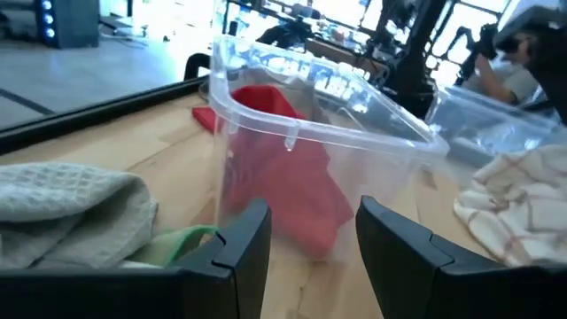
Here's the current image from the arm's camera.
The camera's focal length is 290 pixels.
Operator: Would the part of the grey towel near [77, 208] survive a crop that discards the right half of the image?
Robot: Yes
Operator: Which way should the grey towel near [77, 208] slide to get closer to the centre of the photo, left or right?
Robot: Right
